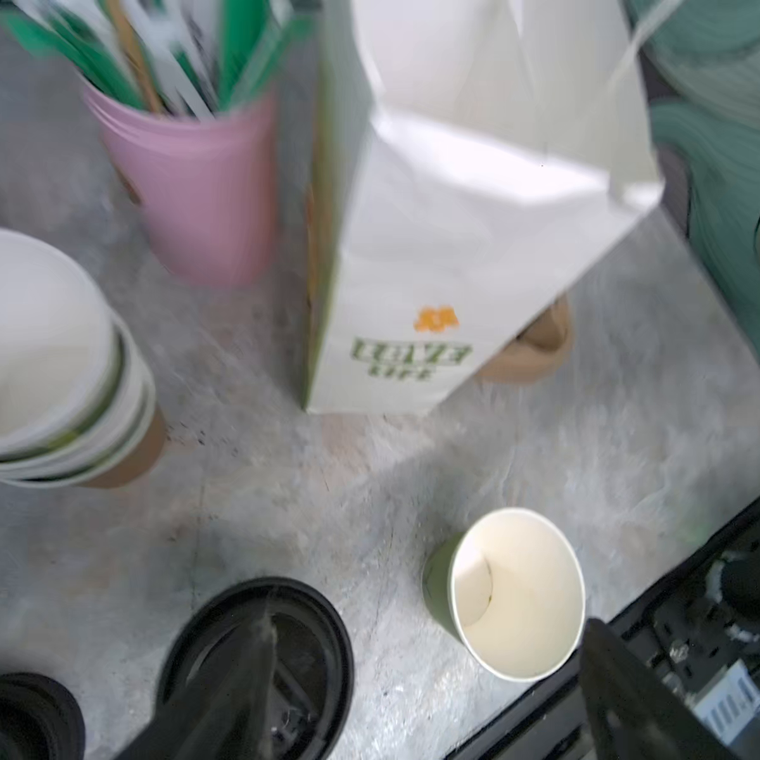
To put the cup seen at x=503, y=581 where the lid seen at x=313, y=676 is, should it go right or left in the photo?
Left
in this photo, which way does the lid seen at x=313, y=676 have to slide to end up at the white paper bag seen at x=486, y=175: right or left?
Right
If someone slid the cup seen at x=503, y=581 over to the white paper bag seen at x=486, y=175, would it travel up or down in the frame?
Up
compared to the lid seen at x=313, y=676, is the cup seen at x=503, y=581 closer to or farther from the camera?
Farther
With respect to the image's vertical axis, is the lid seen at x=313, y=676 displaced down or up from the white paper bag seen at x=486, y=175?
Down
